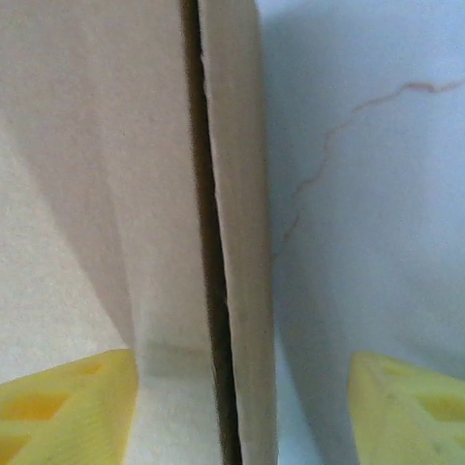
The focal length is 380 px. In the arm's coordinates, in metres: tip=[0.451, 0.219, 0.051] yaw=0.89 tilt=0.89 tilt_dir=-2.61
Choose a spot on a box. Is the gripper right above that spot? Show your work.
Box: at (98, 184)
Spot straight below the gripper: (242, 368)
Gap right in the picture ≈ -0.020 m
Gap up in the picture ≈ 0.045 m
Picture right, in the arm's axes = (cos(yaw), sin(yaw)) = (cos(0.89), sin(0.89)) = (0.629, 0.777)
Picture up, in the arm's axes = (-sin(yaw), cos(yaw)) = (-0.777, 0.629)
Move = gap right × picture right + gap up × picture up = -0.020 × (0.629, 0.777) + 0.045 × (-0.777, 0.629) = (-0.048, 0.013) m
Target = tip + move = (0.451, 0.219) + (-0.048, 0.013) = (0.403, 0.232) m
Length of the move = √((-0.048)² + 0.013²) = 0.050 m
Lined up (within 0.02 m)? 0.050 ≥ 0.02, so no
